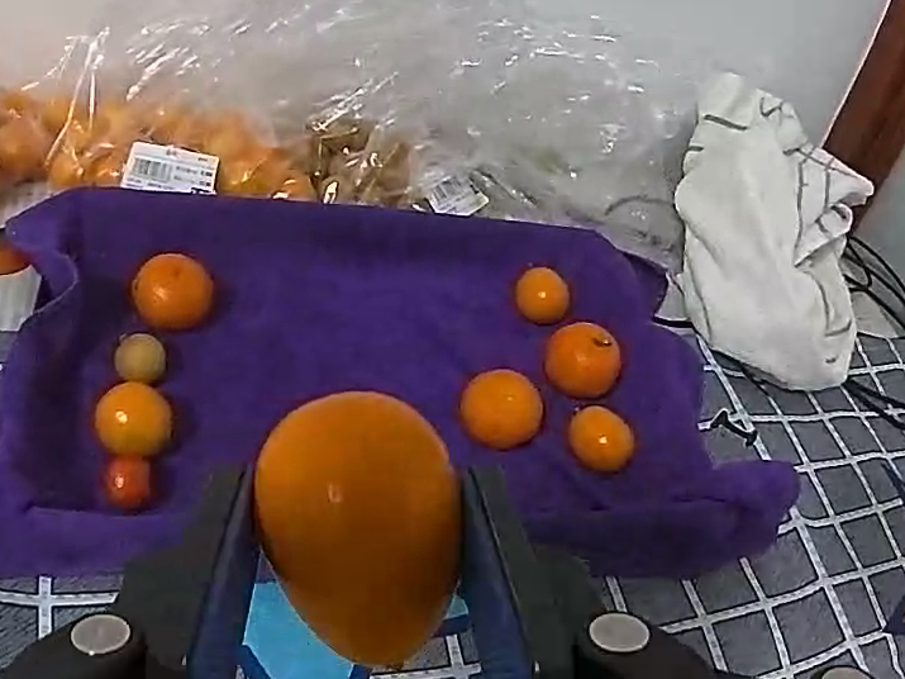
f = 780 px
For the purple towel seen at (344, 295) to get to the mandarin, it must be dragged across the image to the left.
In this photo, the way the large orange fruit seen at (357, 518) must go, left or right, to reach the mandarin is left.
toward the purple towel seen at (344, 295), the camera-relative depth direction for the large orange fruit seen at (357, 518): farther
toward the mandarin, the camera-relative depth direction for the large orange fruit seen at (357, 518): farther
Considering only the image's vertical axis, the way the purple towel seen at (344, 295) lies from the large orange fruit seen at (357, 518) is up.
